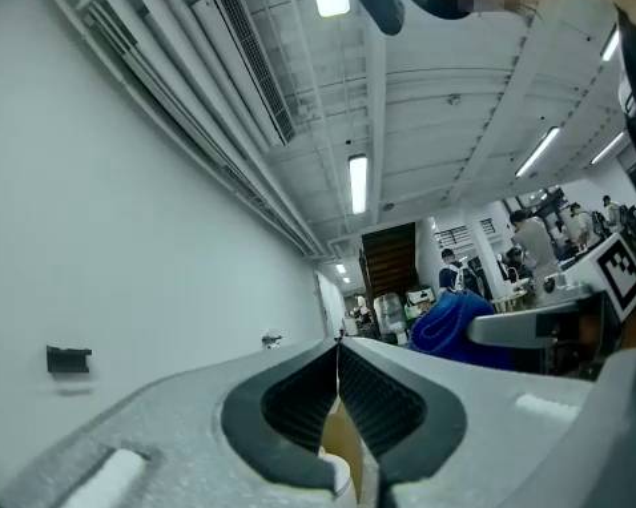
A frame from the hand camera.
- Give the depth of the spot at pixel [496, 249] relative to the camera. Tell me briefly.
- I'd say 3.49 meters.
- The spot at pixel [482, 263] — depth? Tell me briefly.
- Estimated at 3.24 meters.
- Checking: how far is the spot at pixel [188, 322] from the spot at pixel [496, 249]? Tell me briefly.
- I get 5.37 meters.
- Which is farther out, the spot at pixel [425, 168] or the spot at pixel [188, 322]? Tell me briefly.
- The spot at pixel [425, 168] is the farther one.
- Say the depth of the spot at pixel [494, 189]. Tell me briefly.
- It's 3.36 meters away.
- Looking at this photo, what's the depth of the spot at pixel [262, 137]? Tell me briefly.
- 1.57 meters from the camera.
